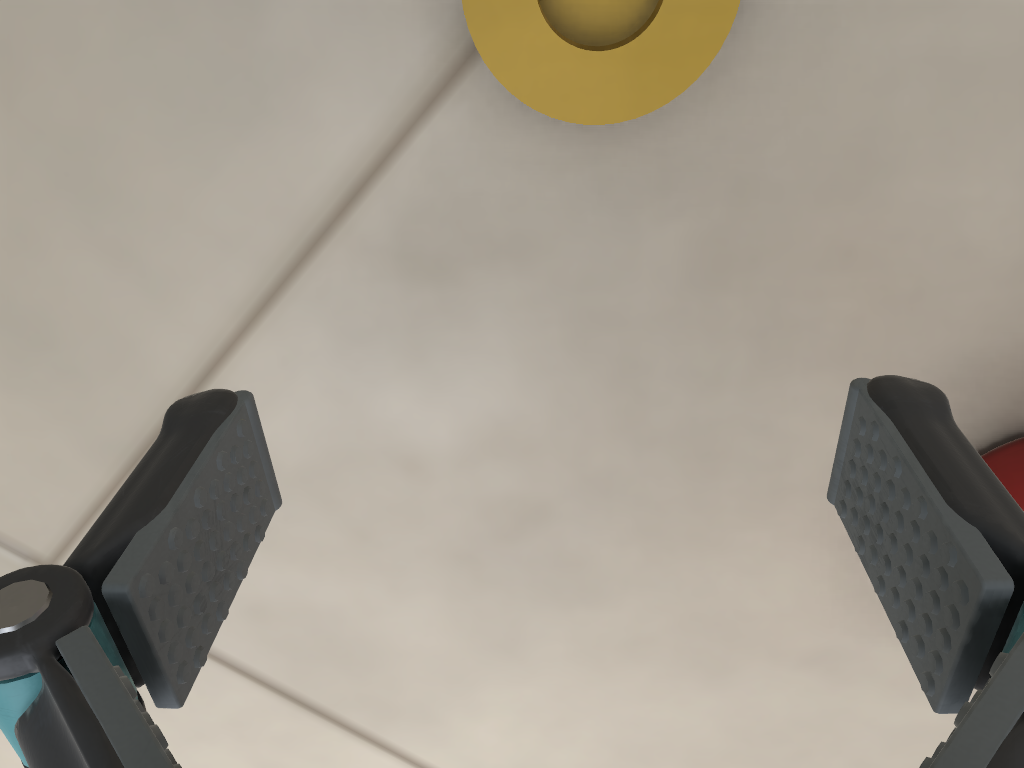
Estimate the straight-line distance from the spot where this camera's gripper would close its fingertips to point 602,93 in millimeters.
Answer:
89

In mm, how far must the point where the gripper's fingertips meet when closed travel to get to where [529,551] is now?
153

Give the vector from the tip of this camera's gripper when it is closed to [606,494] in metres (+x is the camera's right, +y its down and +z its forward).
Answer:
(0.026, 0.027, 0.129)

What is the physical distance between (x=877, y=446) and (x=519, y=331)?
13.0cm

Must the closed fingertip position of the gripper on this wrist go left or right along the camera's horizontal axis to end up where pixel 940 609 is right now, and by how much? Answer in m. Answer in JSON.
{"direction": "right", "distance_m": 0.048}

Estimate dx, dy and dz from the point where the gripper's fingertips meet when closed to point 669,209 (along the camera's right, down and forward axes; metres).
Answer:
(0.036, -0.056, 0.075)

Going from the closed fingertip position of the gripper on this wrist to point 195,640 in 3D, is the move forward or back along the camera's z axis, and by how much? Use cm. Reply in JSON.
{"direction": "back", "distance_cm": 2.5}

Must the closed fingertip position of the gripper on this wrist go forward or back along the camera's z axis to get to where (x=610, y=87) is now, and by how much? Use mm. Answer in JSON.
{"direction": "forward", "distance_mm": 44}

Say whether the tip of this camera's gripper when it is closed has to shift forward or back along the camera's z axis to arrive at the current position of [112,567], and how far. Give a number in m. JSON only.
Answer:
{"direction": "back", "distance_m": 0.034}

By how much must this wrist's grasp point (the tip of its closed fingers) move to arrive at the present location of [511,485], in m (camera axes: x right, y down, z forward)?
(-0.006, 0.024, 0.129)

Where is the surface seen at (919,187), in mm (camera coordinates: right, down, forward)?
(105, -51, 205)

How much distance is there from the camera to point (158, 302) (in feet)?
0.76

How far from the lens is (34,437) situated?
0.26 meters

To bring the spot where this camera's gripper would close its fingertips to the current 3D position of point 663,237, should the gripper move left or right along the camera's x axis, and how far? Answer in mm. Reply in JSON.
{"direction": "right", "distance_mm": 35}

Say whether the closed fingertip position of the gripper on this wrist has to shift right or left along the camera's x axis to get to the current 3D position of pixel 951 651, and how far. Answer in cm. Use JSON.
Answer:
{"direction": "right", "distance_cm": 4.8}

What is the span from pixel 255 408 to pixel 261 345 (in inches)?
4.47

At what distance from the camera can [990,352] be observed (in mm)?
230

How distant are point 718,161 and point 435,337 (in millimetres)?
93

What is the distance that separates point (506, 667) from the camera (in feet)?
1.04

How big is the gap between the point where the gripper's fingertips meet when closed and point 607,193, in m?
0.10
